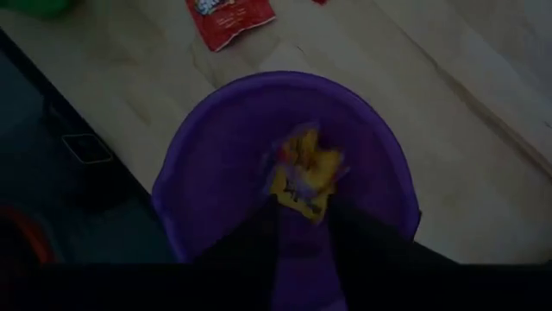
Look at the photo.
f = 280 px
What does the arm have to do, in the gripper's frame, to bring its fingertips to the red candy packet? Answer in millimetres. left: 71 mm, up: 91 mm, forward: 238 mm
